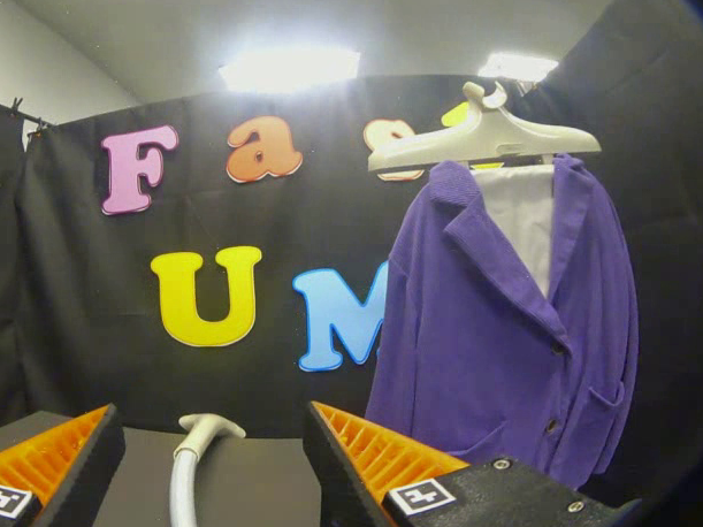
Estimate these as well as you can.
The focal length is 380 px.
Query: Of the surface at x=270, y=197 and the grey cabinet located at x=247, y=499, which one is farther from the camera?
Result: The surface at x=270, y=197 is the more distant one.
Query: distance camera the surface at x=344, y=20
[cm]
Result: Estimated at 219.7 cm.
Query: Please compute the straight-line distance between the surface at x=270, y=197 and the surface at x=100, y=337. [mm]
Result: 691 mm
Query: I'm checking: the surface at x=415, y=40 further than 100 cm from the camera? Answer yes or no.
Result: Yes
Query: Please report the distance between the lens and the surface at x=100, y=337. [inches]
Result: Roughly 34.7 in.
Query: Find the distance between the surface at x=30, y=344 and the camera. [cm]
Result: Somewhere near 79.5 cm.
